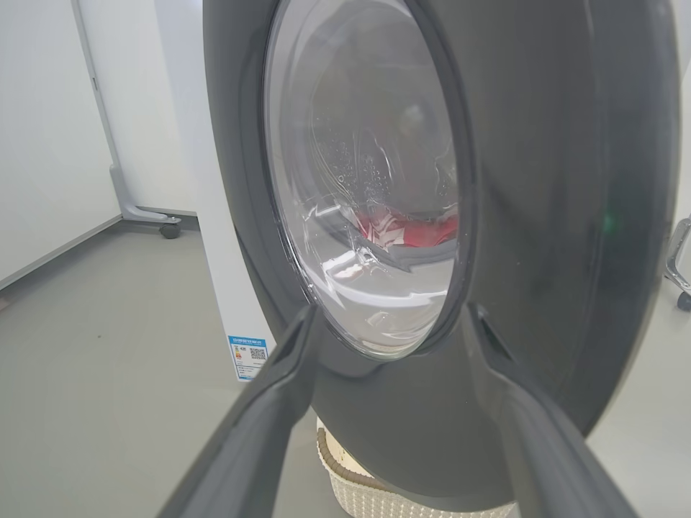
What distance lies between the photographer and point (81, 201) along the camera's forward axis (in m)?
0.987

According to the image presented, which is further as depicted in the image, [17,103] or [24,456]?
[17,103]

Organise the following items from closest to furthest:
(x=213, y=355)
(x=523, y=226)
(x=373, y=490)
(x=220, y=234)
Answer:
(x=523, y=226) < (x=373, y=490) < (x=220, y=234) < (x=213, y=355)

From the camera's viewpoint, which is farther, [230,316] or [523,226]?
[230,316]

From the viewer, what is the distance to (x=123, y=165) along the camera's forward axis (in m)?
1.065

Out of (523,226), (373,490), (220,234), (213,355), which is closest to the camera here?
(523,226)

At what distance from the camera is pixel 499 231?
116mm

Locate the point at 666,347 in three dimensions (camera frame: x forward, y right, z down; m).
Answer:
(0.698, 0.727, 0.201)

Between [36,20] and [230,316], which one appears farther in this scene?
[36,20]

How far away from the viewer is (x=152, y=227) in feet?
3.862

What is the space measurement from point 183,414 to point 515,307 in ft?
2.007

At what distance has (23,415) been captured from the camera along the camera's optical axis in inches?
22.62

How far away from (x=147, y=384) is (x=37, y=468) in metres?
0.175

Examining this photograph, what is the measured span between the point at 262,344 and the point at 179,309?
1.168 ft

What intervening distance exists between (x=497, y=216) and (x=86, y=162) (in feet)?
3.758

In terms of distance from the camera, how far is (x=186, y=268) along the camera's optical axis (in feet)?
3.198

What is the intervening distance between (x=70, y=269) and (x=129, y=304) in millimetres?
257

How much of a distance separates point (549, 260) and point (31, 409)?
0.781 meters

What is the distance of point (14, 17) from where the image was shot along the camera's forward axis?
756 millimetres

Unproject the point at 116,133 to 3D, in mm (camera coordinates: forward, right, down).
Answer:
(1017, -608, -336)

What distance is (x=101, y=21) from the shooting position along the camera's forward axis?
88.0cm

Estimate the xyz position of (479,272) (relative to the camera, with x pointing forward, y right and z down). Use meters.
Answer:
(0.127, 0.050, 0.005)

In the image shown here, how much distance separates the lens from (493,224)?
11.8cm
